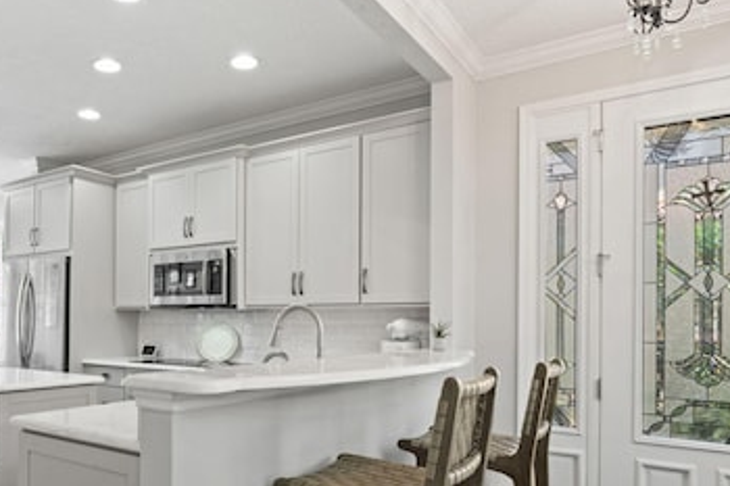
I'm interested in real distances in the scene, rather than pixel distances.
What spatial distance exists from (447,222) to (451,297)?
0.40 m

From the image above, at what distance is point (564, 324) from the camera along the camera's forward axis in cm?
339

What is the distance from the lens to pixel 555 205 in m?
3.49

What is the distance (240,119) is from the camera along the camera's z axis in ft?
15.1

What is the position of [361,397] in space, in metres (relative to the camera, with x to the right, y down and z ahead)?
(-0.02, 0.58, 2.21)

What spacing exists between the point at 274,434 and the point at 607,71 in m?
2.69

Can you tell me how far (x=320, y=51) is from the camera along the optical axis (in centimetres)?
355

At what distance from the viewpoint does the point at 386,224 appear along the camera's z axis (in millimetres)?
3800

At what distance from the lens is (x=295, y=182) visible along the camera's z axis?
4124mm

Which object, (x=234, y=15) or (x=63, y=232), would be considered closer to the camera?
(x=234, y=15)

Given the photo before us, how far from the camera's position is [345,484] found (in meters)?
1.61

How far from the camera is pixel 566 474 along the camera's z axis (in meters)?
3.27

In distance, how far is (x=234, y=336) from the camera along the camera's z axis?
14.8 ft

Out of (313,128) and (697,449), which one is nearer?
(697,449)

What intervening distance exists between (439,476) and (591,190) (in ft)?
7.66

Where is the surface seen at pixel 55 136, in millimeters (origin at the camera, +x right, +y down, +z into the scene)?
(-2587, -896, 4727)

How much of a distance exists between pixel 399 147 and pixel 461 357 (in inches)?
69.5

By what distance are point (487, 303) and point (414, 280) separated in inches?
17.3

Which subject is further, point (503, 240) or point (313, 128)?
point (313, 128)

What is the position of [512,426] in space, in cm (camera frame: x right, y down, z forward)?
(79, 103, 339)

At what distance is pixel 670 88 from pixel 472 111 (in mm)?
919
